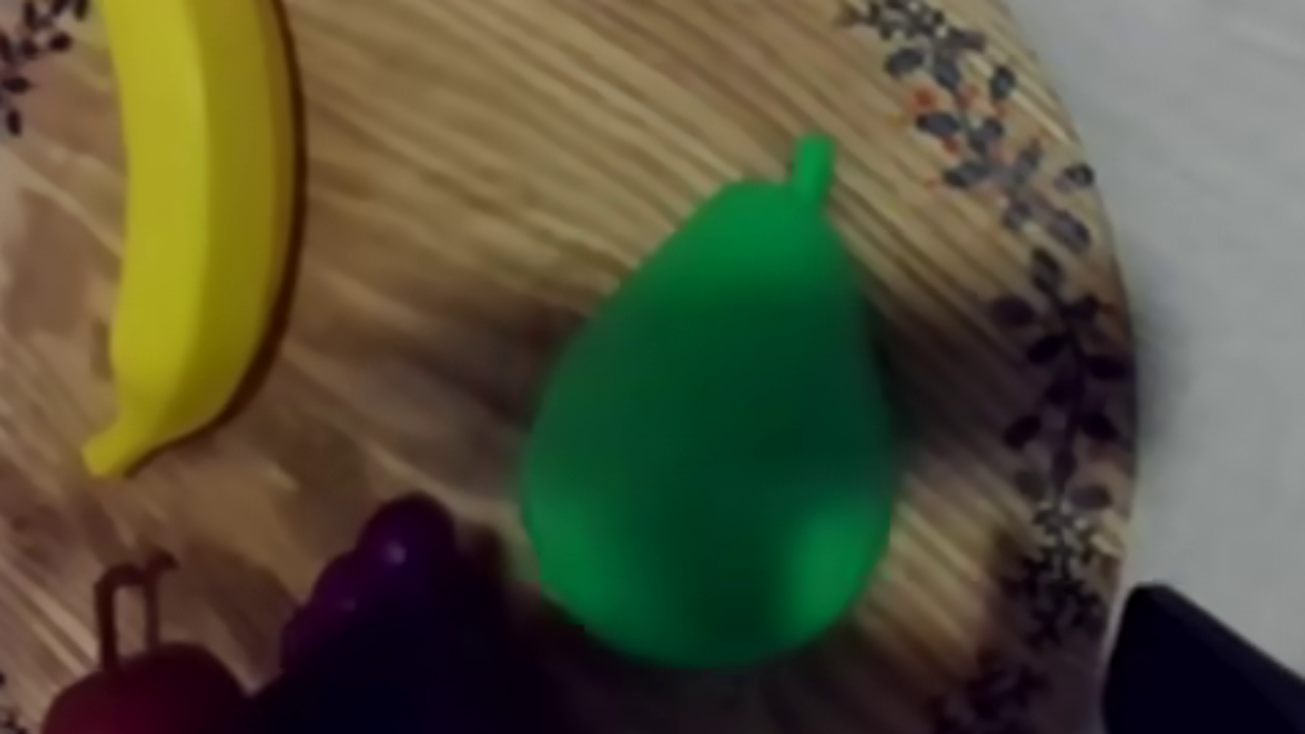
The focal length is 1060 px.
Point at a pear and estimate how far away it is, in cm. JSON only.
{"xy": [711, 473], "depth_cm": 16.6}
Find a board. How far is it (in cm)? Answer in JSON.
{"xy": [582, 42], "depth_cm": 21.7}
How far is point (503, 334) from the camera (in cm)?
22.5
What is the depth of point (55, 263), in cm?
22.8
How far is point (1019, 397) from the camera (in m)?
0.211
